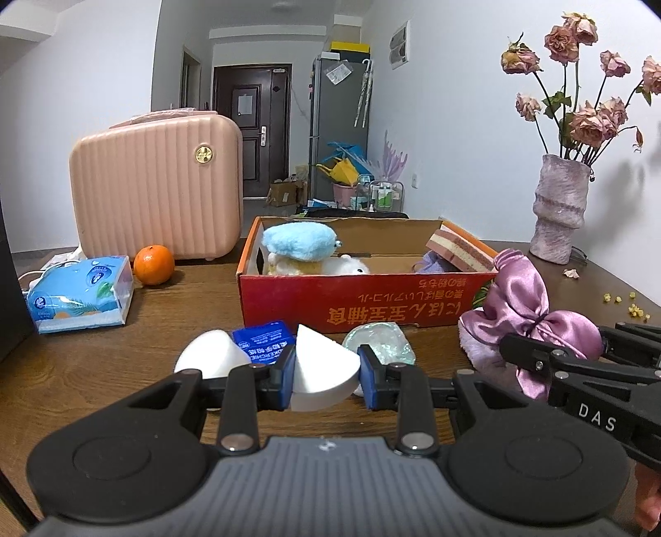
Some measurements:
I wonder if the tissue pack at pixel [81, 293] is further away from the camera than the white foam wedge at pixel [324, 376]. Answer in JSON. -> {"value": true}
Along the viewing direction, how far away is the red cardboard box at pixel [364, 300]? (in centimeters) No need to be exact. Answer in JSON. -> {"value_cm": 31}
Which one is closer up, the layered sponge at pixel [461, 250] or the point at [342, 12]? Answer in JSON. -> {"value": "layered sponge at pixel [461, 250]"}
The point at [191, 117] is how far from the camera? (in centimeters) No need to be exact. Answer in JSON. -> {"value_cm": 38}
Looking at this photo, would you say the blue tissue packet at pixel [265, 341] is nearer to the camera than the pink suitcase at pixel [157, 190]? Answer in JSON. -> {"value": true}
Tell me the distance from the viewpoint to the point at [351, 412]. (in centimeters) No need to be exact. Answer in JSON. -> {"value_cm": 23}
